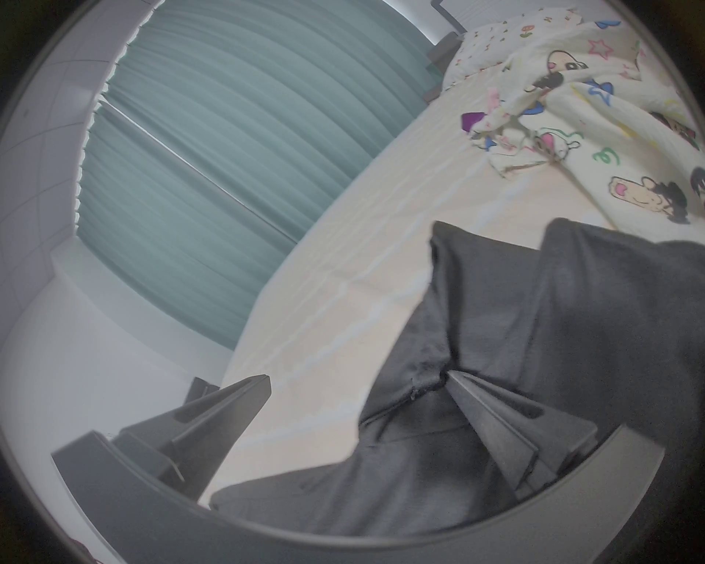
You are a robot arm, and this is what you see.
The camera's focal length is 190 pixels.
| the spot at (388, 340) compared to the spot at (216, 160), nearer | the spot at (388, 340) |
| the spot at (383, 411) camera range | 10.1 cm |
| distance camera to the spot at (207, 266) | 140.5 cm |
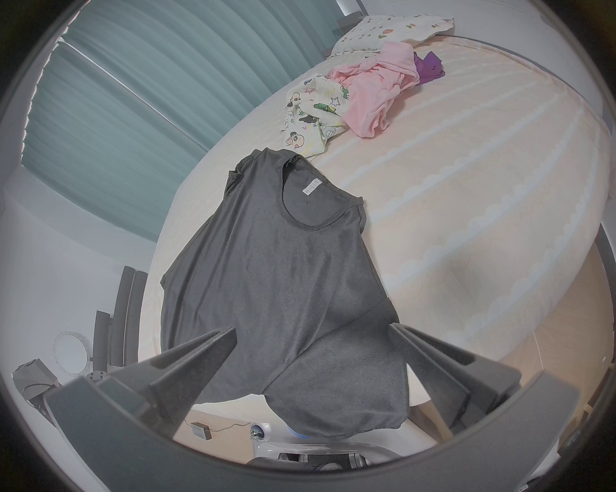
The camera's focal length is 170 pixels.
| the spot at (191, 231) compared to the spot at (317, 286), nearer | the spot at (317, 286) |
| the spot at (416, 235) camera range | 15.6 cm |
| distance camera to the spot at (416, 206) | 16.7 cm |
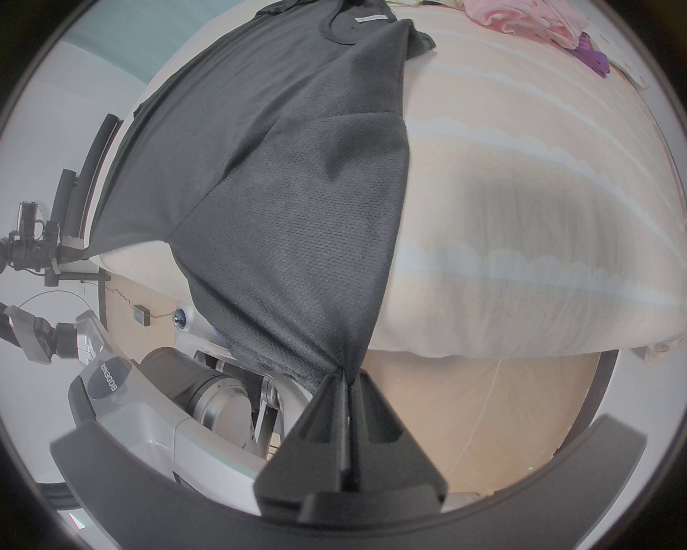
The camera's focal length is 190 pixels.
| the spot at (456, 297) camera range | 8.6 cm |
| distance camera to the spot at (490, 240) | 7.6 cm |
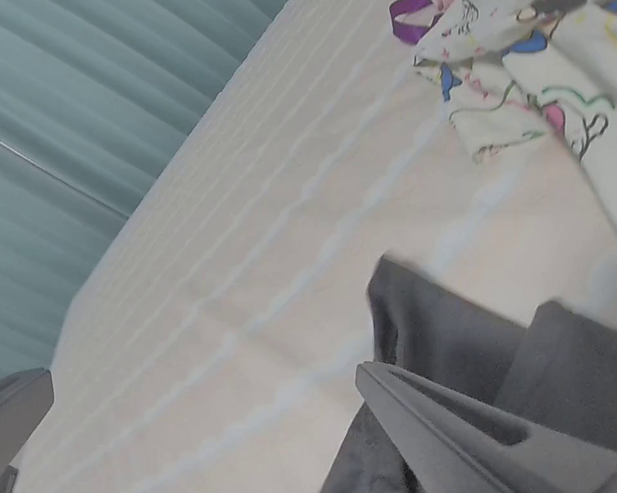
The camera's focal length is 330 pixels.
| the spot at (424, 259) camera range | 20.0 cm |
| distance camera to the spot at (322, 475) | 17.2 cm |
